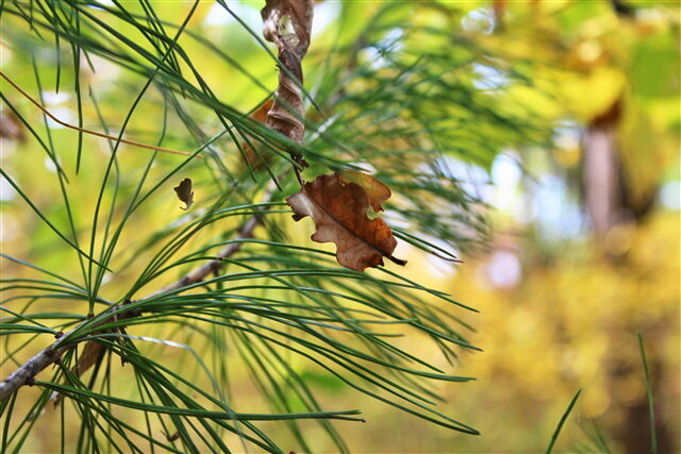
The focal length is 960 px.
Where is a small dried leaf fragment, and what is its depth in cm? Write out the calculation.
Position in the image: (345, 221)
Opposite edges: (304, 184), (403, 264)
Apparent size = √((403 − 304)² + (264 − 184)²) = 127 px
True size ≈ 5.0 cm
Distance = focal length × true size / apparent size = 960 × 5.0 / 127 = 37.8 cm
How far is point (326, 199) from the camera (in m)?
0.38
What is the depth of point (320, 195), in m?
0.38
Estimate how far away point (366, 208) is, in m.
0.38
